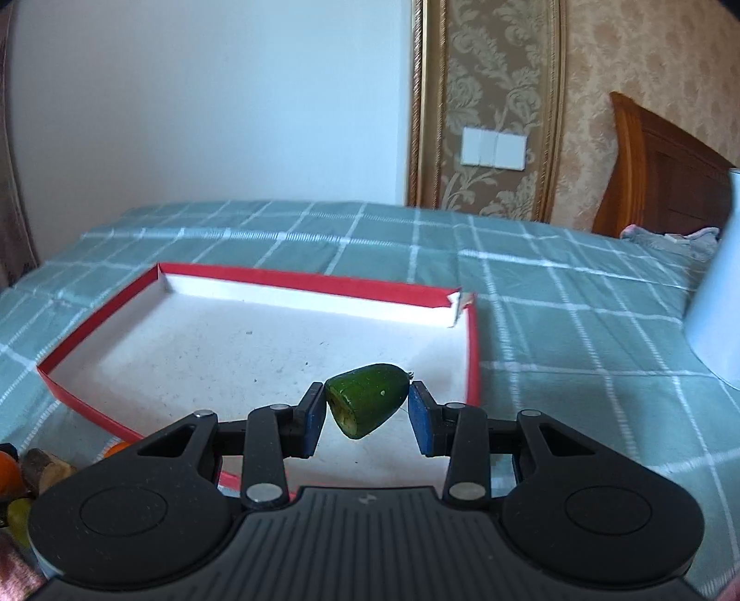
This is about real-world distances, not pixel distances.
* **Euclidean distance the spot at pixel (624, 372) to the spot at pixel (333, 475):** 26.0 cm
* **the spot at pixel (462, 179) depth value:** 76.9 cm
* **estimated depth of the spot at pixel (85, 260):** 41.7 cm
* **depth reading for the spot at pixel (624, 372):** 24.2 cm
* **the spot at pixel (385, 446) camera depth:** 19.5 cm
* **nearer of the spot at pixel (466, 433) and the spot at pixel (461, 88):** The spot at pixel (466, 433)
